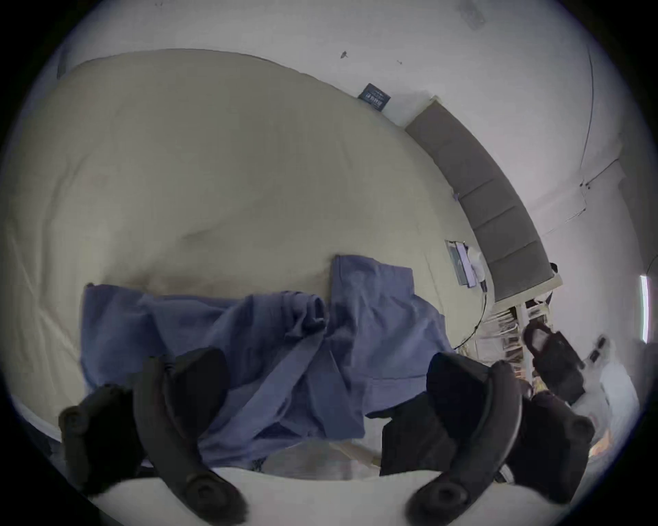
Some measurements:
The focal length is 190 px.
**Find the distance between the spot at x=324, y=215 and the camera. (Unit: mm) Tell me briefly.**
Roughly 263mm.

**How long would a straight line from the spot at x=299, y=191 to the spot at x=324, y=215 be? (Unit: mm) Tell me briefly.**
The distance is about 49mm.

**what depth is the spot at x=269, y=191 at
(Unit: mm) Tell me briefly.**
Roughly 226mm.

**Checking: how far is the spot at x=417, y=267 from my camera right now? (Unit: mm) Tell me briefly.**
Somewhere near 355mm.

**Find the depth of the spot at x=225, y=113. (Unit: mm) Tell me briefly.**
Its depth is about 233mm.

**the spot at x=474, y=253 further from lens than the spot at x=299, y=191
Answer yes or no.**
Yes

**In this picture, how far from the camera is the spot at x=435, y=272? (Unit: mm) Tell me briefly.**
It's 397mm away.

